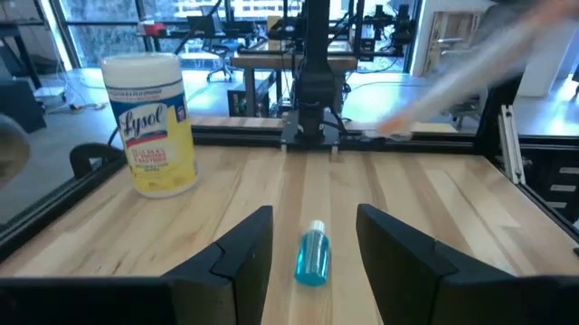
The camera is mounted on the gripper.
(1) What does the small teal tube at x=312, y=265 measure across (metres)? Tell me briefly.
Solution: Around 0.035m across.
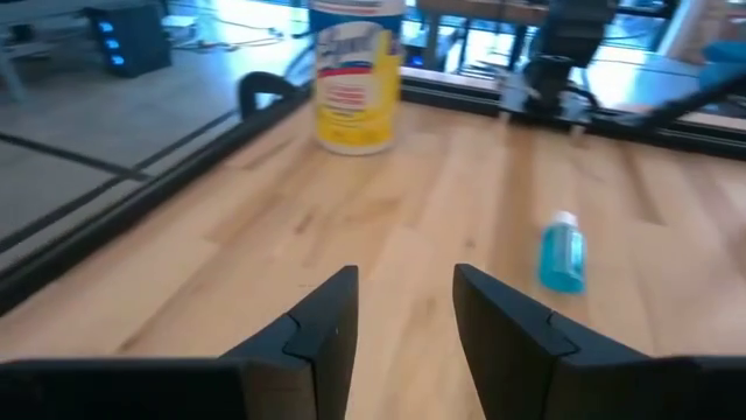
(2) What does the teal-blue bottle at x=563, y=243 measure across (metres)? Tell me briefly.
Solution: Around 0.038m across.
